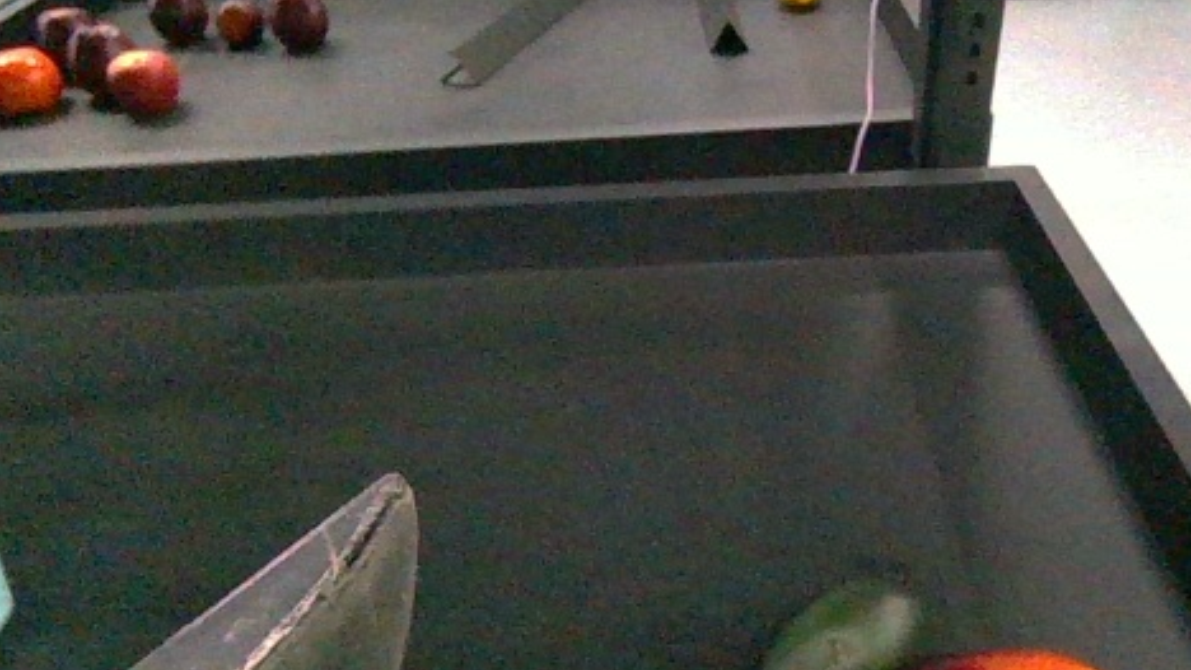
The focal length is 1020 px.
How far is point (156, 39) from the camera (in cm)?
135.5
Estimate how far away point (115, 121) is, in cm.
115.2
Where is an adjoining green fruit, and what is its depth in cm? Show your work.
Location: (853, 638)
Edges: (767, 654), (920, 625)
Size in the image = sqrt((920 - 767)^2 + (654 - 625)^2) = 156 px
Real size ≈ 8.0 cm
Depth = focal length * real size / size in the image = 1020 * 8.0 / 156 = 52.3 cm
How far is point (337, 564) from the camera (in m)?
0.08
